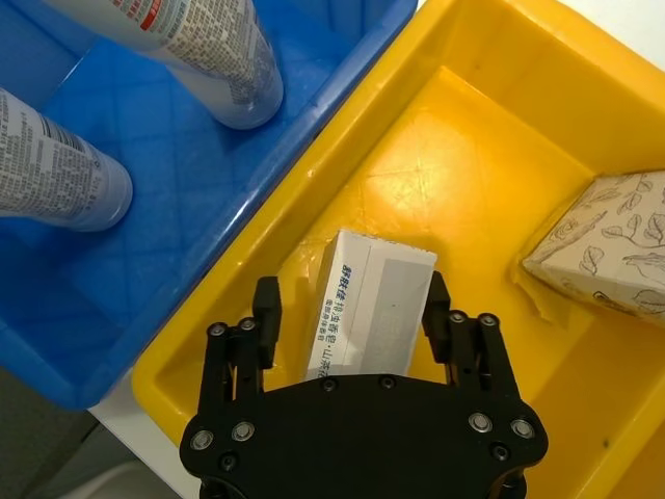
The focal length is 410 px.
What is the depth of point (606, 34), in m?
0.168
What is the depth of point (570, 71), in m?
0.177
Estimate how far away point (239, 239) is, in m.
0.167
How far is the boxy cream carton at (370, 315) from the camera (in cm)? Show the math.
Actual size ≈ 3.1 cm
Endpoints: (321, 304), (418, 326)
Apparent size = √((418 - 321)² + (326 - 304)²) = 99 px
Distance from the camera = focal length × actual size / apparent size = 410 × 3.1 / 99 = 12.8 cm
